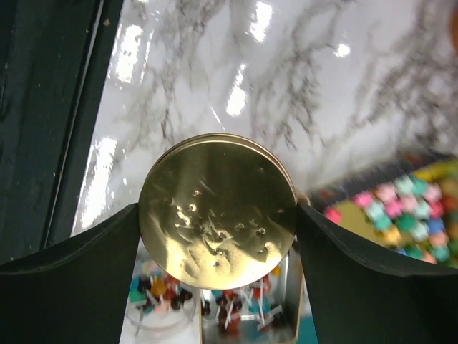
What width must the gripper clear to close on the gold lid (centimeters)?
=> 7.7 centimeters
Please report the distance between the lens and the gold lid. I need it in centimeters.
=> 13.7 centimeters
